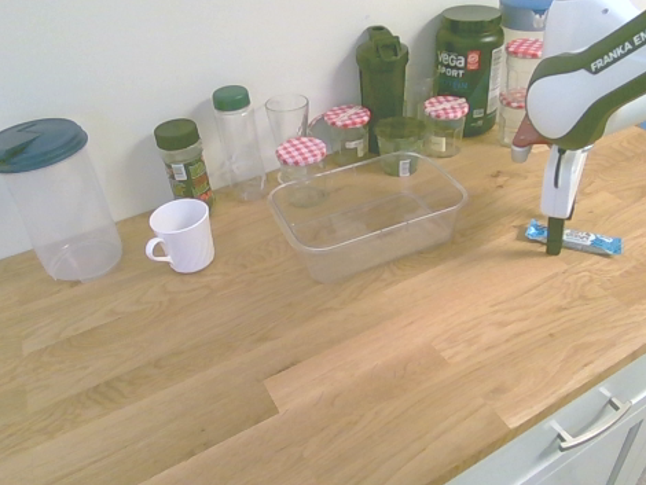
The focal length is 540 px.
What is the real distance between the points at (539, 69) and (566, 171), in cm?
14.8
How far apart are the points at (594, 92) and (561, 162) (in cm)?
15.4
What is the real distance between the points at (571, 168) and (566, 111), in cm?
13.7
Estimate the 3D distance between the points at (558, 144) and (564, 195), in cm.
11.6
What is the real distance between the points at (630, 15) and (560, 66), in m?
0.12
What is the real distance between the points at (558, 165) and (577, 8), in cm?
17.2
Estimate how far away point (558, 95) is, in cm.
52.6
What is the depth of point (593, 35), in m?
0.59
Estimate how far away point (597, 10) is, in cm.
57.7
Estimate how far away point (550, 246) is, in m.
0.77
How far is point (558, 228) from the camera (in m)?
0.74
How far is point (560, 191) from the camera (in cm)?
65.8
